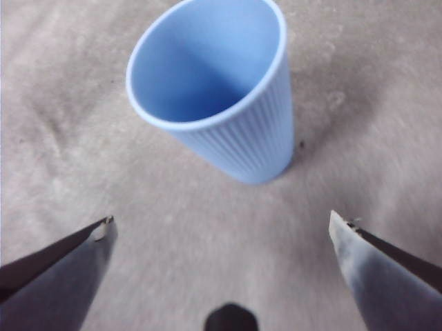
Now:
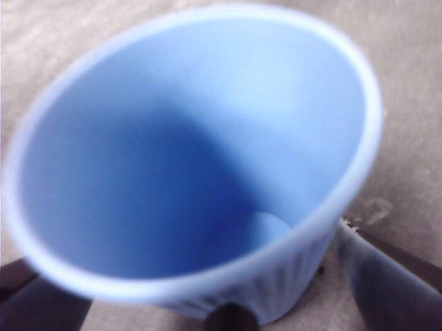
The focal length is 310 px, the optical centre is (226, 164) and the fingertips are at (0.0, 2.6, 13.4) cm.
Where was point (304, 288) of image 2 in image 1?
[291, 154]
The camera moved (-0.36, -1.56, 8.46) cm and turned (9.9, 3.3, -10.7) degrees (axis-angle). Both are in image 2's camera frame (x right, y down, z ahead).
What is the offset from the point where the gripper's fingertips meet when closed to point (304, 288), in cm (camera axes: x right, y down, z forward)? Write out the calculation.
In image 1: (291, 154)
Lens distortion: small
Without the rotation = (291, 154) rotated by (-9.9, -3.3, 10.7) degrees = (269, 218)
Shift in y = 218 - 288 = -70 px
Pixels from centre = 218 - 164 = 54 px
Depth = (focal length · move down - pixels from centre · move ahead) / shift = (310 · (-1.56) - 54 · 8.46) / (-70) = (-483.6 - 456.84) / (-70) = -940.44 / (-70) = 13.4 cm
Right of the camera = (x - centre x) · depth / focal length = (304 - 226) · 13.4 / 310 = 3.4 cm
Down from the camera = (y - centre y) · depth / focal length = (288 - 164) · 13.4 / 310 = 5.4 cm
Offset = (right, down, depth) - fingertips = (3.4, 5.4, 13.4) - (0.0, 2.6, 13.4) = (3.4, 2.8, 0.0) cm
Between the fingers? no
